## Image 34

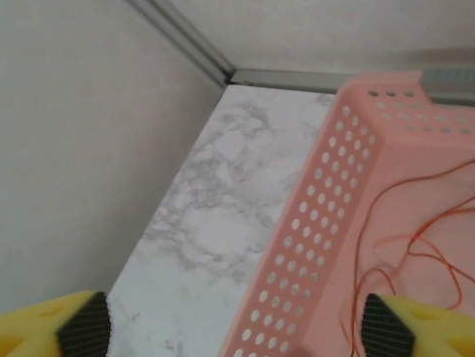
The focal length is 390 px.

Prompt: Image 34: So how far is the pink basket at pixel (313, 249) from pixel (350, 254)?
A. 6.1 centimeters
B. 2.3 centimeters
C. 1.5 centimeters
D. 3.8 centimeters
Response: D

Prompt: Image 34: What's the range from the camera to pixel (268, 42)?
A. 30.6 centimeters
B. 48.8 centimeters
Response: B

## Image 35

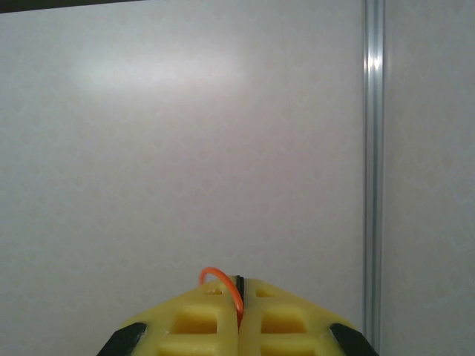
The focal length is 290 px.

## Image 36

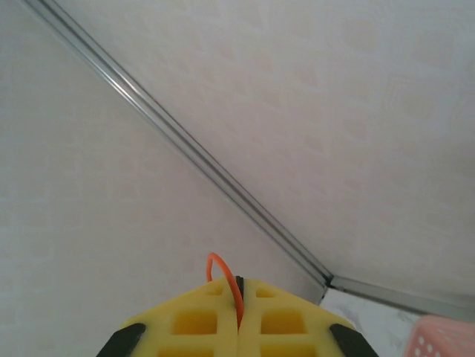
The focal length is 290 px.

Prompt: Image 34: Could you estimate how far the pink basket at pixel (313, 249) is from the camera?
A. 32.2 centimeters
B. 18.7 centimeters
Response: A

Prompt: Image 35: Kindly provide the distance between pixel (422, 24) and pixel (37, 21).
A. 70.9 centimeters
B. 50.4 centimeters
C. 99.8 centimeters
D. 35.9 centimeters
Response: A

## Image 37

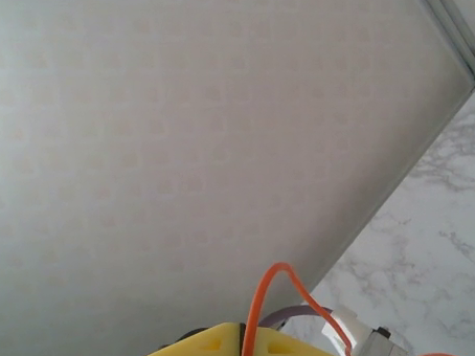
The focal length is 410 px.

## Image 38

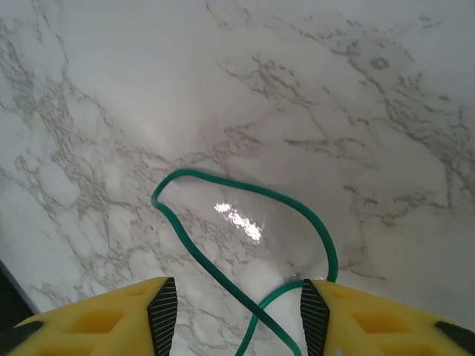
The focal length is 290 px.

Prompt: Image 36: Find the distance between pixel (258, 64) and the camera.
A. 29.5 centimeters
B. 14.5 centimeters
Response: A

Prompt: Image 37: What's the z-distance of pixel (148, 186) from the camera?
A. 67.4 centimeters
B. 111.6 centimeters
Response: A

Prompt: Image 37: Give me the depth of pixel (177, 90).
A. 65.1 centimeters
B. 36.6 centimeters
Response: A

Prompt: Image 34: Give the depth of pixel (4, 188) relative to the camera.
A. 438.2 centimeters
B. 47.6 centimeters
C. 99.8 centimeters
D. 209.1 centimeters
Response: B

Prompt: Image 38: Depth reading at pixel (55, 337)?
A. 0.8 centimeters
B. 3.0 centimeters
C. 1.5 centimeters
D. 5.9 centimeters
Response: D

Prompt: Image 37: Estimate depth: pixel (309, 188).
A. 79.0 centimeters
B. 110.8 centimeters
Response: A

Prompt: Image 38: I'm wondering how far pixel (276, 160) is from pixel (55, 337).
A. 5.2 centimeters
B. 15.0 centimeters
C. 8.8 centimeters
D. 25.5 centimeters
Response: C

